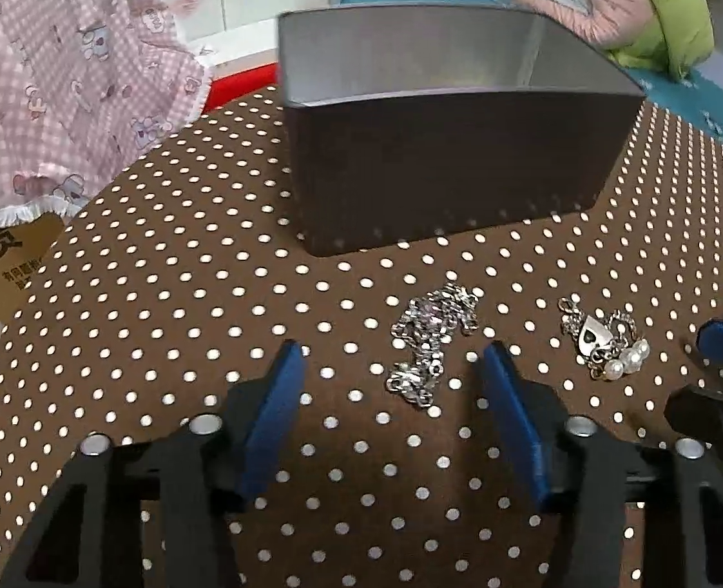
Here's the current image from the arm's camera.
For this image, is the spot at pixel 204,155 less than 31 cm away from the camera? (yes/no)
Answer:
yes
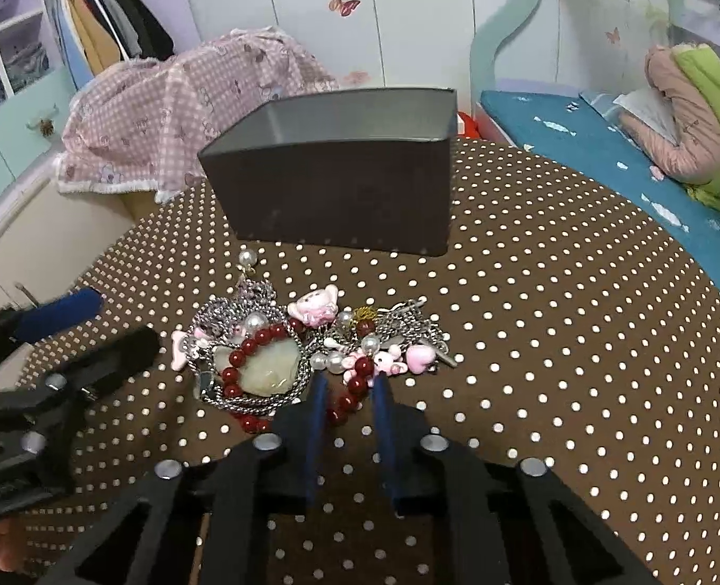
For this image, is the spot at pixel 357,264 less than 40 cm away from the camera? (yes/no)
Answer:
yes
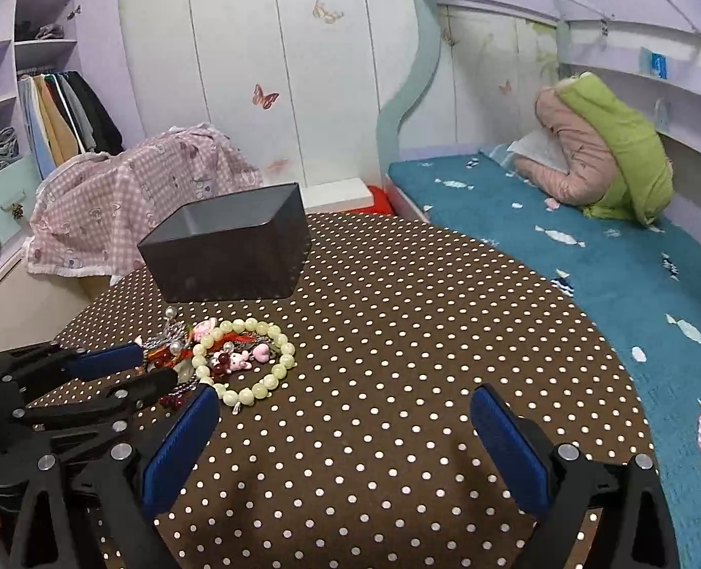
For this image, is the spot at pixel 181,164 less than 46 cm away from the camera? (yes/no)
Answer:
no
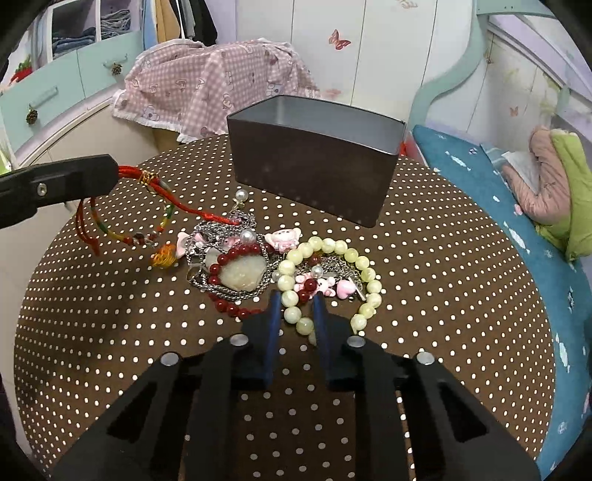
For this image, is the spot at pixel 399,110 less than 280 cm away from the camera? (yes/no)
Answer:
yes
